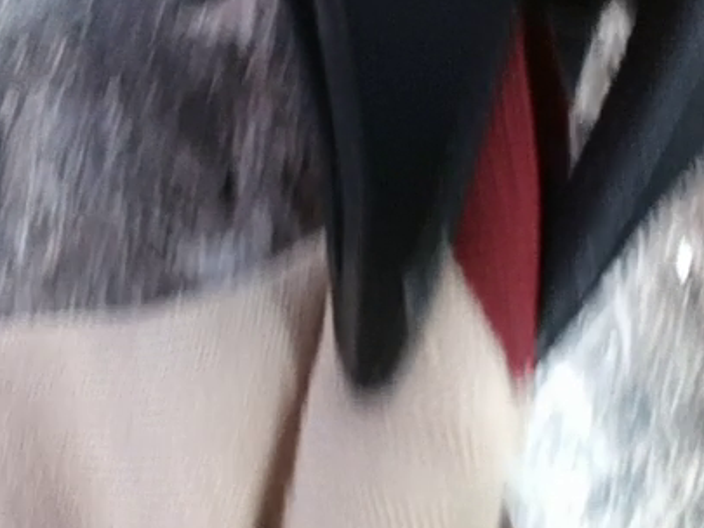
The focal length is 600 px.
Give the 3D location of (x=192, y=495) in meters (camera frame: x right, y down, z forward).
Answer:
(-0.028, 0.040, 0.095)

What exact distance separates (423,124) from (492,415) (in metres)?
0.040

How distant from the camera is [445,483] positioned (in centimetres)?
7.5

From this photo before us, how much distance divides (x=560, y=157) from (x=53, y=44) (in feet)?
0.341

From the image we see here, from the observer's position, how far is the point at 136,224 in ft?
0.348

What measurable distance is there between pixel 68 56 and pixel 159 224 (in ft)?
0.141

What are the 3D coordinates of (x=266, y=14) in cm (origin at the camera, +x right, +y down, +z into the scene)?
(-1.8, -5.0, 11.4)

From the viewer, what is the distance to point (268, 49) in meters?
0.113

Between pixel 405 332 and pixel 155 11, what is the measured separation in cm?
8.8

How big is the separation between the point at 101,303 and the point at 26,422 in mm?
27

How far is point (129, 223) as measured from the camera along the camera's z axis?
10.6 centimetres

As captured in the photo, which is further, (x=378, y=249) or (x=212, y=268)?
(x=212, y=268)

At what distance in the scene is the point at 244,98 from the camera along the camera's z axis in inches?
4.36

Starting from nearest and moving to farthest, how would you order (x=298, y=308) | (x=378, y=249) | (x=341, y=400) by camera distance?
1. (x=378, y=249)
2. (x=341, y=400)
3. (x=298, y=308)

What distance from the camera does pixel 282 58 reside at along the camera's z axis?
0.369 ft

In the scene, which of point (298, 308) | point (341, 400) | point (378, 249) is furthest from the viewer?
point (298, 308)

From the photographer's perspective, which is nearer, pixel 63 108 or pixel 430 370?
pixel 430 370

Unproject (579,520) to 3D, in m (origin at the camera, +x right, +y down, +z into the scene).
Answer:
(0.043, 0.050, 0.103)

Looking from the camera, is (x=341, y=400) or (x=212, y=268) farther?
(x=212, y=268)

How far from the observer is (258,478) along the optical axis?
3.83 inches

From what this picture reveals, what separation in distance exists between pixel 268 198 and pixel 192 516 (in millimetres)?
58

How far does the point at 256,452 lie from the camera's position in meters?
0.098

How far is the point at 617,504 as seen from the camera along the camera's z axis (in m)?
0.103
